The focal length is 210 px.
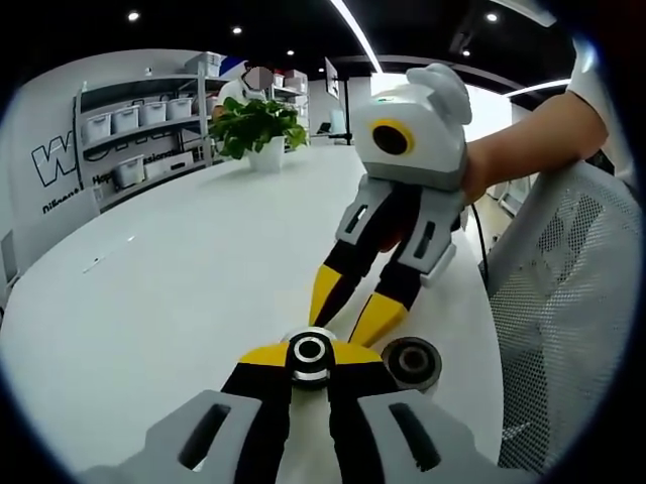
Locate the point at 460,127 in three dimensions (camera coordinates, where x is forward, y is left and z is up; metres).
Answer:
(0.103, -0.095, 0.079)

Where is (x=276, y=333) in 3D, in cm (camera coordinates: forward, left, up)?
(15.6, 3.3, -6.8)

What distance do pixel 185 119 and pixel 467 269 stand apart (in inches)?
99.73

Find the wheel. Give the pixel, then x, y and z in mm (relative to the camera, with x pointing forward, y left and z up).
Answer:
(309, 351), at (123, 6, -66)

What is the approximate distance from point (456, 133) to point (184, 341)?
254mm

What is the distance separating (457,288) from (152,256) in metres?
0.407

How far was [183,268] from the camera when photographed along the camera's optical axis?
0.754ft

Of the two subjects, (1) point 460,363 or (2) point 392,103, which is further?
(1) point 460,363

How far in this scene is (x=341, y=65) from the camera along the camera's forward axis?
13.286ft

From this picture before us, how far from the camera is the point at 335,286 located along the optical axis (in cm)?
14.6

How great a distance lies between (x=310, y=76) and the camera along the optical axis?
4.474 metres

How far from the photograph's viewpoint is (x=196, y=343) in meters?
0.141

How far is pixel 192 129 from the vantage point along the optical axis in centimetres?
223.2

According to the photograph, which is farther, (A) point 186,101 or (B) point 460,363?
(A) point 186,101

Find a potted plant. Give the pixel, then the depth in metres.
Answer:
[256, 126], 0.631 metres

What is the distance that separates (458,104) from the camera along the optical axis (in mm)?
87

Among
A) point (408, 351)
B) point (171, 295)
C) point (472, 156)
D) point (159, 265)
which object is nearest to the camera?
point (408, 351)

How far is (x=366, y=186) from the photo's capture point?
0.169 metres

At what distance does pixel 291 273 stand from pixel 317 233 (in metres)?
0.093
